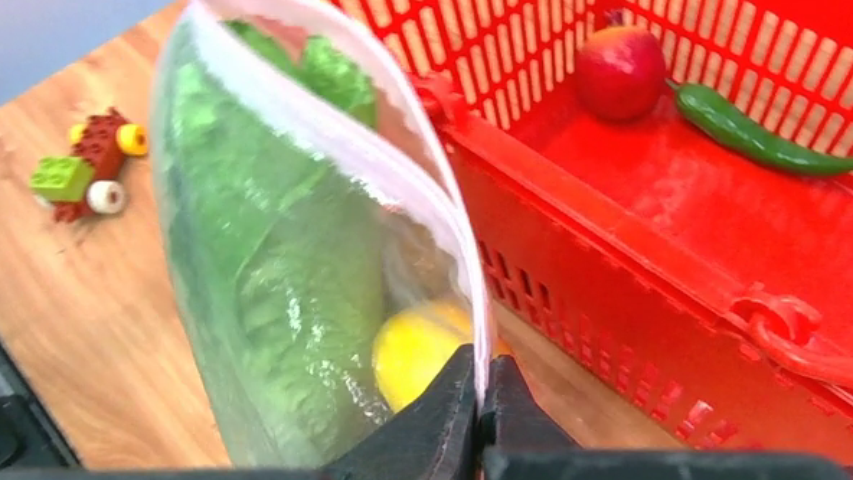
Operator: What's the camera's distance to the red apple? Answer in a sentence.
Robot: It's about 48.0 cm away.
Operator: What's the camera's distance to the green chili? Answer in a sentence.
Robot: It's about 49.7 cm away.
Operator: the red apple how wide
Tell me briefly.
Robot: Around 7.5 cm, I'd say.
